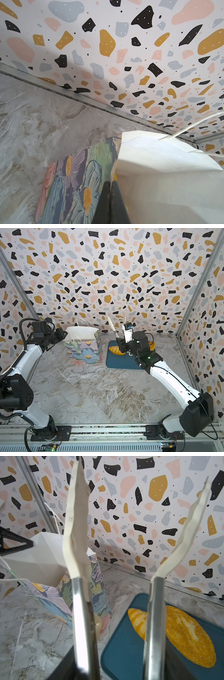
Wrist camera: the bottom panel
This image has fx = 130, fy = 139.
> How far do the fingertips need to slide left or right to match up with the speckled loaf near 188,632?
18.3 cm right.
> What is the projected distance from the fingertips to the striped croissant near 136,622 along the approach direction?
20.8 cm.
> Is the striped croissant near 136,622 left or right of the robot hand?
Right.
